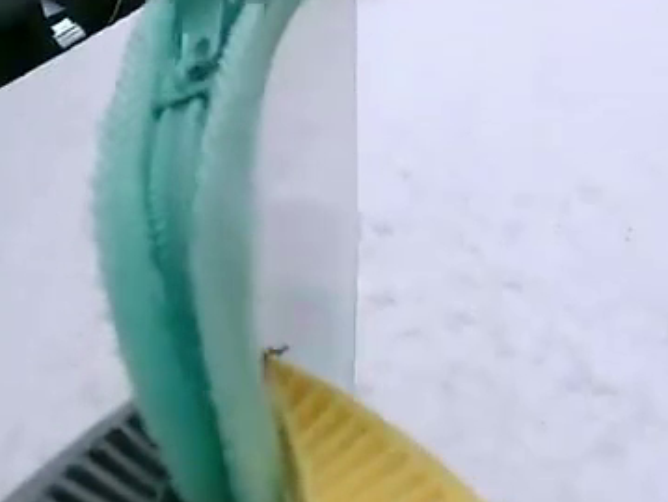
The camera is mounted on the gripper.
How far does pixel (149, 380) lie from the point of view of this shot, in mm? approx. 104mm
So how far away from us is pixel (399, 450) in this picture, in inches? approx. 4.4in
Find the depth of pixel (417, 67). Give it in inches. approx. 18.9in
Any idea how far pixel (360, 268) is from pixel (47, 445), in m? approx. 0.149m
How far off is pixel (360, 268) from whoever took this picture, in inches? approx. 14.8in
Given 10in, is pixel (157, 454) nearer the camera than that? yes
